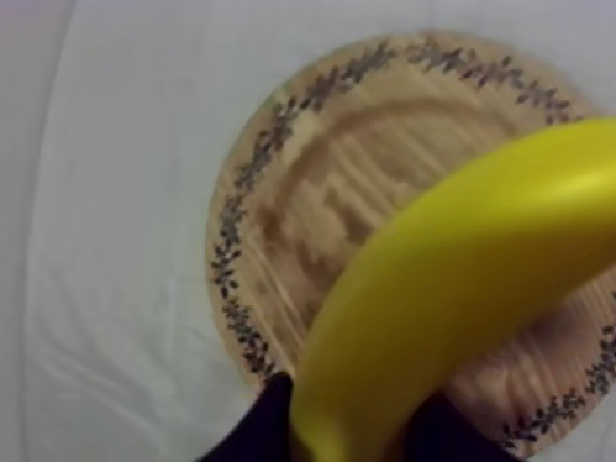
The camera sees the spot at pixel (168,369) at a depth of 16.7 inches.
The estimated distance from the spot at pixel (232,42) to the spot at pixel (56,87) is 8.7 inches.
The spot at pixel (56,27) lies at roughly 17.5 inches from the camera.
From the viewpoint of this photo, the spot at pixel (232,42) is 14.7 inches away.
